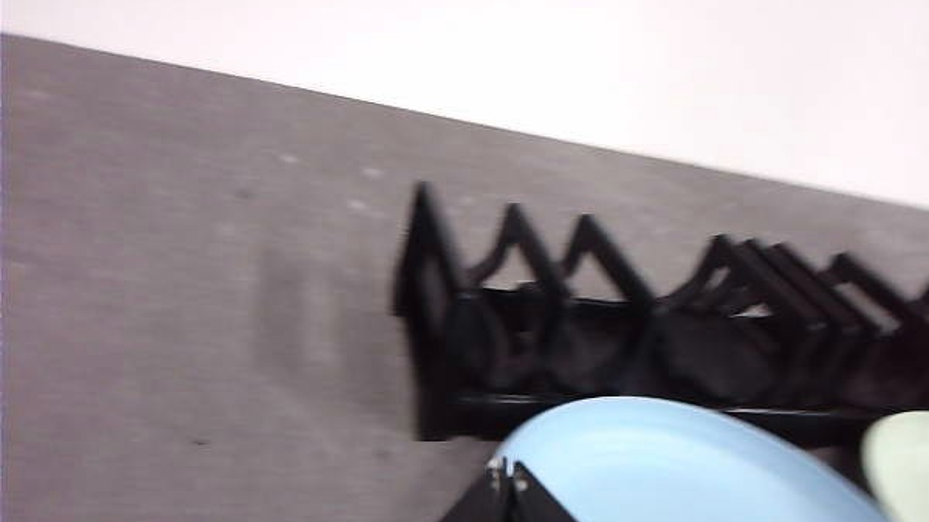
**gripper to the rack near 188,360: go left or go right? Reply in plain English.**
Measured against the claw, the rack near 188,360 lies left.

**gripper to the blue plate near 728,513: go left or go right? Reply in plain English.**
Measured against the claw, the blue plate near 728,513 lies right.

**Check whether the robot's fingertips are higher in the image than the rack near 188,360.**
No.

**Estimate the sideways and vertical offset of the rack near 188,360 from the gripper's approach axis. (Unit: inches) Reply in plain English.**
To line the gripper up with the rack near 188,360 in its own frame, it should move 5.8 inches to the left and 1.9 inches down.

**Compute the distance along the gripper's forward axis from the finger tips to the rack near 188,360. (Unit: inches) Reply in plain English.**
For the fingertips to be even with the rack near 188,360, the arm must advance 7.4 inches.

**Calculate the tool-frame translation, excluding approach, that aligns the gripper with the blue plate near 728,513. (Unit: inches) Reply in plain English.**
To center the blue plate near 728,513 on the tool axis, the gripper moves 4.1 inches to the right and 4.8 inches down.

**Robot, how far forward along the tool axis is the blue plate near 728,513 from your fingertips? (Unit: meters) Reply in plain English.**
The forward distance from the fingertips along the approach axis to the blue plate near 728,513 is 0.171 meters.

